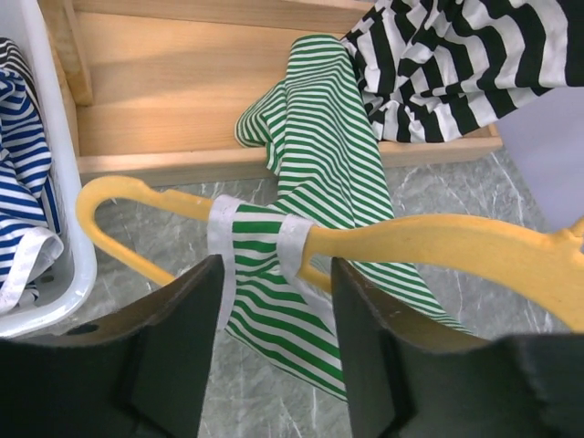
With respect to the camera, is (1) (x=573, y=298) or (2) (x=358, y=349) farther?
(1) (x=573, y=298)

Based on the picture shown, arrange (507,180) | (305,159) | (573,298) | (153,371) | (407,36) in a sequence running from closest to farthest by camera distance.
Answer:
(153,371) → (573,298) → (305,159) → (407,36) → (507,180)

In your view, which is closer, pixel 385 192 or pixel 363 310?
pixel 363 310

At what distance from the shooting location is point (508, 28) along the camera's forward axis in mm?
338

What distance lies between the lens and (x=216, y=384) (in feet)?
1.164

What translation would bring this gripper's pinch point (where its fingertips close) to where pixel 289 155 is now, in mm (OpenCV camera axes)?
(5, -84, 210)

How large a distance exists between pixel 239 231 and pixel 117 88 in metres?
0.333

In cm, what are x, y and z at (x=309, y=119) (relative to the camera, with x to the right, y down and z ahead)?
(2.0, -10.6, 37.5)

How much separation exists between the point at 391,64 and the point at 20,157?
1.247 feet

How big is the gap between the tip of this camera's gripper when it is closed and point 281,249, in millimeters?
9

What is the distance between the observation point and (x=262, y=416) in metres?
0.361

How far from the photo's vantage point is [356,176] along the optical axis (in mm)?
405

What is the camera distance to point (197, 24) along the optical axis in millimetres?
457

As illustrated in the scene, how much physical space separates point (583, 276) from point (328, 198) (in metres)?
0.271

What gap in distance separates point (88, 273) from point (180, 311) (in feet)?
0.648

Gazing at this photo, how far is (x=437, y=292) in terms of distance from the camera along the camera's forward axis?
0.474 meters

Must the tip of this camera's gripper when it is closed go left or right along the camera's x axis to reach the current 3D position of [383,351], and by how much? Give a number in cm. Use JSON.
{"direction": "right", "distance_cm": 2.2}

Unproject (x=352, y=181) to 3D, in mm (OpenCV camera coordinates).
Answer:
(70, -45, 404)

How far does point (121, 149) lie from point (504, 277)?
1.244 feet

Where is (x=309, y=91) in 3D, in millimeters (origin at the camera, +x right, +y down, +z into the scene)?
(21, -143, 394)

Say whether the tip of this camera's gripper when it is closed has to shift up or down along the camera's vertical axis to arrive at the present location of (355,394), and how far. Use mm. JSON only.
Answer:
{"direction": "down", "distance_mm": 26}

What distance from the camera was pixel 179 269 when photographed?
1.226 ft

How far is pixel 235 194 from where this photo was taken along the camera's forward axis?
1.371 ft

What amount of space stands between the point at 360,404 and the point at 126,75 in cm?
43.8

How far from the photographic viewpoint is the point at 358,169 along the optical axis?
40.7 cm

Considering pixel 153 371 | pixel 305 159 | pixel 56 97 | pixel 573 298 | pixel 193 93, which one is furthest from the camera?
pixel 193 93

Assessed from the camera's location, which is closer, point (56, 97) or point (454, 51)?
point (56, 97)
